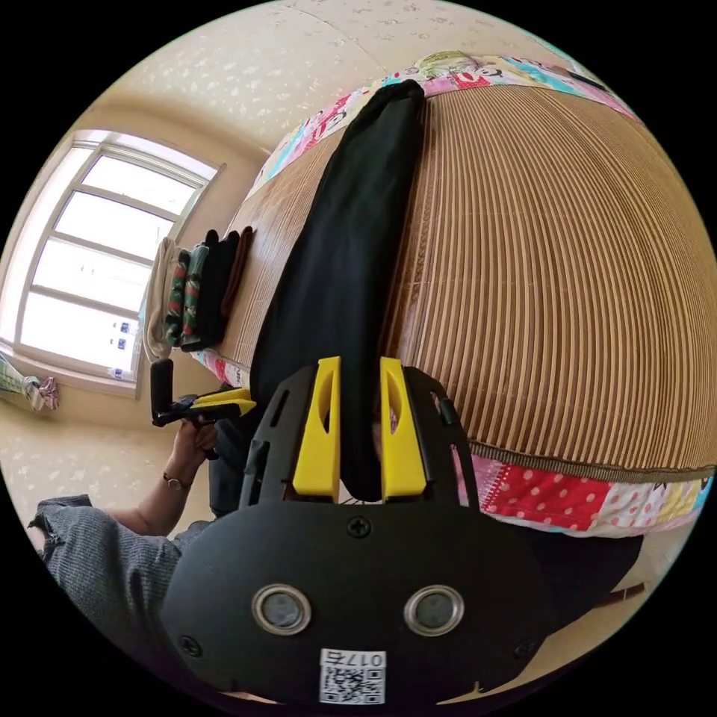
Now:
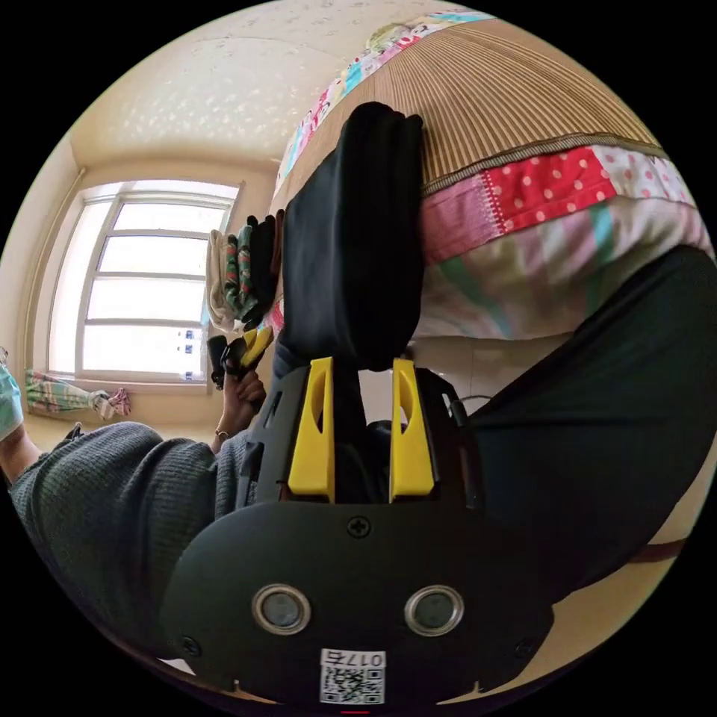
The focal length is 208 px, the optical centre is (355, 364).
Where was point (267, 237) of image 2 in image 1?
[226, 261]
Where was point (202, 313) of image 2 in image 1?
[142, 306]
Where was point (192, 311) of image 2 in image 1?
[132, 300]
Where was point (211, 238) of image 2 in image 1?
[162, 245]
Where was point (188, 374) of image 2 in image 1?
[118, 372]
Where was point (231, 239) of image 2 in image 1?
[183, 256]
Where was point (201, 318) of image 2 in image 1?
[139, 310]
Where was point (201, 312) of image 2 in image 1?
[141, 304]
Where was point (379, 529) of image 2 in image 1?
on the gripper
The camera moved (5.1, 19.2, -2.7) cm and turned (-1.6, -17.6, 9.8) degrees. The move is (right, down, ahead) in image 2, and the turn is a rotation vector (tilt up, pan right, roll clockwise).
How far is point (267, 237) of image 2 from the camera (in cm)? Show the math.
Match in image 1: (226, 261)
Lens distortion: too large to triangulate
Depth by eye ≈ 60.3 cm
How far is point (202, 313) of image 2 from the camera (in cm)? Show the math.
Match in image 1: (142, 306)
Lens distortion: too large to triangulate
Depth by eye ≈ 139.0 cm
